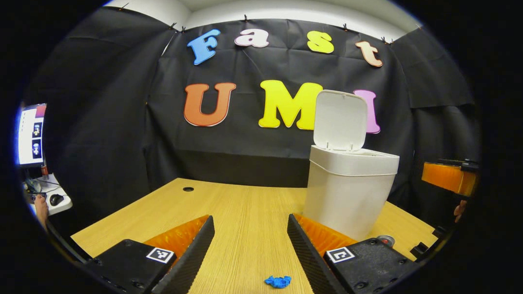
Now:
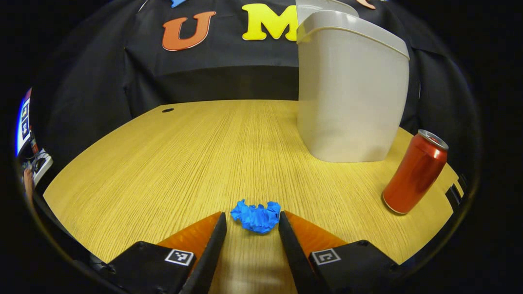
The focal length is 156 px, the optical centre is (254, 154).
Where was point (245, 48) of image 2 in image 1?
[261, 136]
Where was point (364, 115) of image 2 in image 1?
[352, 227]
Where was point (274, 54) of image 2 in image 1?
[286, 145]
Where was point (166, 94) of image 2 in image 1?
[184, 167]
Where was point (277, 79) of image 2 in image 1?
[287, 170]
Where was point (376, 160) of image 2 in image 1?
hidden
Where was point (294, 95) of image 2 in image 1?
[303, 184]
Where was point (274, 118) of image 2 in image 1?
[284, 214]
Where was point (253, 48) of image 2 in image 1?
[268, 137]
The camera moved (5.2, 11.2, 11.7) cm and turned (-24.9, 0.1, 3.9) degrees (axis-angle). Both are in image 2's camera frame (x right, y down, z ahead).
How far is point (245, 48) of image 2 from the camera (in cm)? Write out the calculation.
In image 1: (261, 136)
Lens distortion: too large to triangulate
Depth ≈ 51.9 cm
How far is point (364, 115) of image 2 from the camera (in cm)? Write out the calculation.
In image 1: (352, 227)
Lens distortion: too large to triangulate
Depth ≈ 19.3 cm
